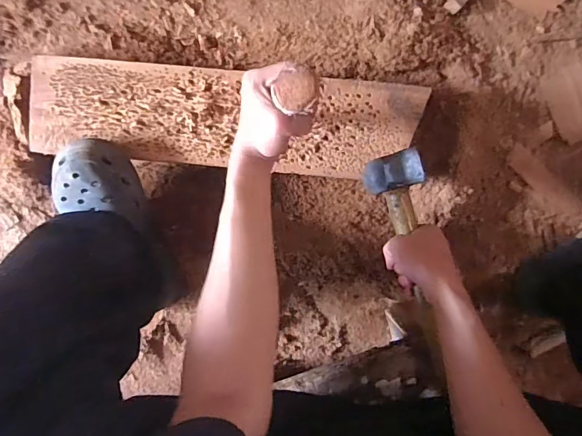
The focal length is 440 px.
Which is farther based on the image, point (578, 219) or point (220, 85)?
point (578, 219)

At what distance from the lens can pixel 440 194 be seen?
0.63 metres

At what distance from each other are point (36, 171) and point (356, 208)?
0.45 metres

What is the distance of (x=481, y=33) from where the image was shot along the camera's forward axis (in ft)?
2.02

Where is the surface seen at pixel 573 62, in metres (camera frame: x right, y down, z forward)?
(0.408, -0.225, 0.631)

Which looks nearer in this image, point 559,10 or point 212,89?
point 212,89

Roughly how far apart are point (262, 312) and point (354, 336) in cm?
34.2

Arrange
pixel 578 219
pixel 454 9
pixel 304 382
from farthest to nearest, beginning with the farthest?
pixel 578 219
pixel 454 9
pixel 304 382

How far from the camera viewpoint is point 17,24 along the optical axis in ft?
1.84

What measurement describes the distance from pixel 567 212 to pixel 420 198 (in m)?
0.26

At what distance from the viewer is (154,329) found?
25.95 inches

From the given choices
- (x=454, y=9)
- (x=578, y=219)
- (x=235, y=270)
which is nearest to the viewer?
(x=235, y=270)

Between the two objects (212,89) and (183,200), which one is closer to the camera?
(212,89)

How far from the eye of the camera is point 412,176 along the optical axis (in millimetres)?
494

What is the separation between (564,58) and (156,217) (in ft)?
2.04

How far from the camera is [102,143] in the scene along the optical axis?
1.743 ft

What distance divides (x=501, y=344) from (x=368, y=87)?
1.593ft

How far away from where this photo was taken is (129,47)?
57.5 centimetres

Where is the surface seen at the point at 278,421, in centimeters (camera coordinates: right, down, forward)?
(-1.5, 23.8, 51.7)

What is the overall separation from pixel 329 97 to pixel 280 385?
0.37 m

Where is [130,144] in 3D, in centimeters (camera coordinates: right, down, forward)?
(-20.4, -9.4, 56.0)

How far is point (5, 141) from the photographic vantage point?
23.21 inches

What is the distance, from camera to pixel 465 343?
0.42 metres
